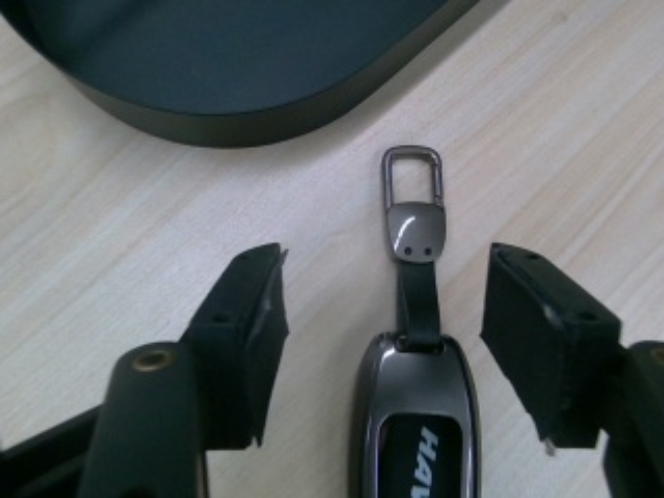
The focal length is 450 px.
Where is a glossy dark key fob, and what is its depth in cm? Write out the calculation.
Pixel: (418, 424)
Edge pixels: (355, 416), (476, 416)
Span in pixels = 476 - 355 = 121 px
True span ≈ 3.7 cm
Distance from the camera = focal length * true span / span in pixels = 450 * 3.7 / 121 = 13.8 cm
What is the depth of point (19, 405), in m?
0.144
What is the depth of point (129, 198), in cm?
15.5
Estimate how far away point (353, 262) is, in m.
0.159
